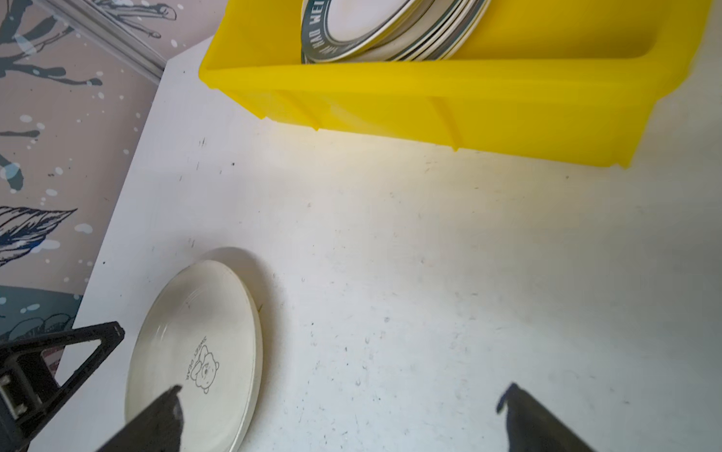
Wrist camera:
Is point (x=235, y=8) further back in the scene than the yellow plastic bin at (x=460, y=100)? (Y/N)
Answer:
Y
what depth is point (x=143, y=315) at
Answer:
421 millimeters
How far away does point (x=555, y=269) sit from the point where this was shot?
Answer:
205 millimeters
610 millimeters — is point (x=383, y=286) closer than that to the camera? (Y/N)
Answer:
Y
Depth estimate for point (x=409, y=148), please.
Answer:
285 millimeters
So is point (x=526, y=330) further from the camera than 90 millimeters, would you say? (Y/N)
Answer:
Y
